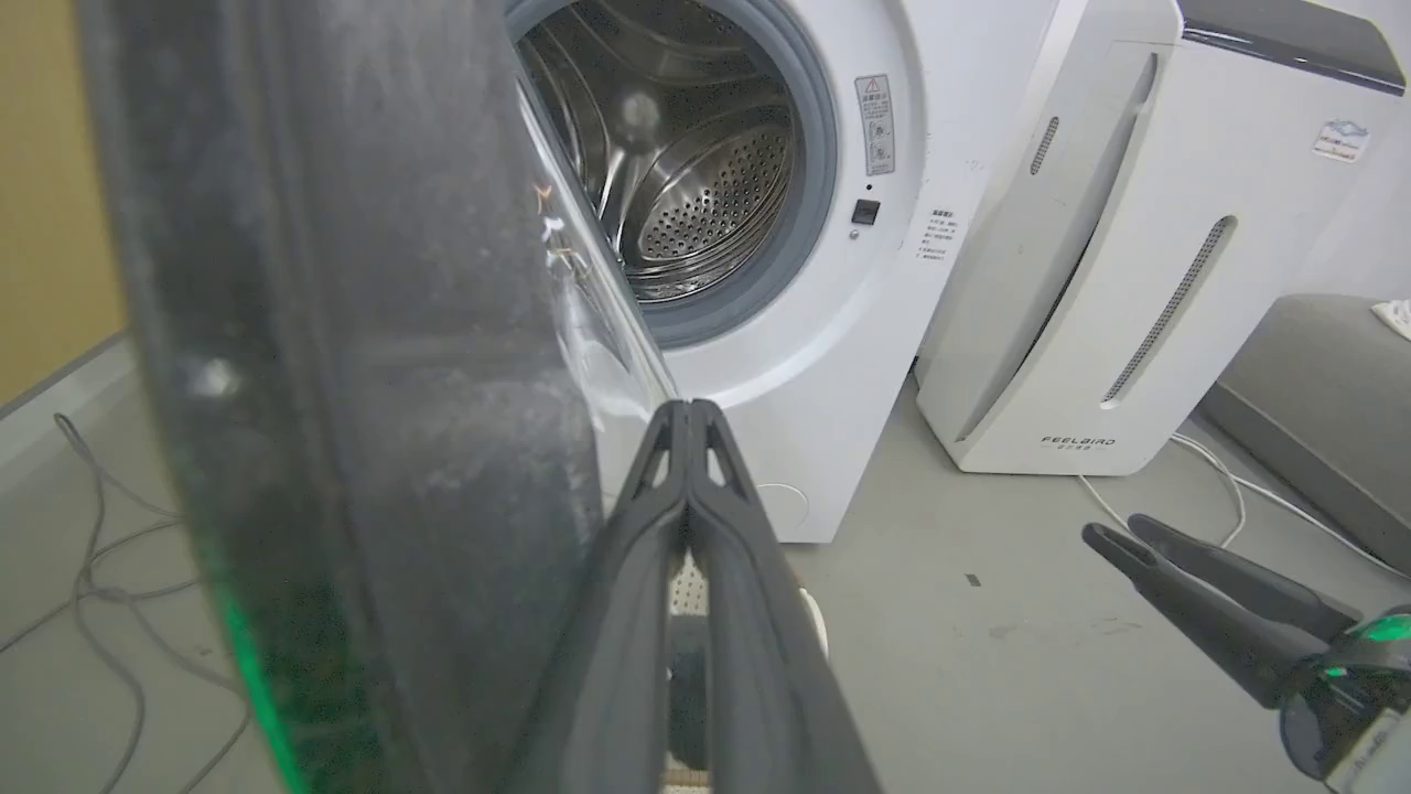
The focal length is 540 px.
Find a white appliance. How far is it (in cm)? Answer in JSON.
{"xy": [1221, 103], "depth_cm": 60.4}
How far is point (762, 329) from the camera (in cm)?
54.9
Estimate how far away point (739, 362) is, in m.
0.57
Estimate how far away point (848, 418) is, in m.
0.60
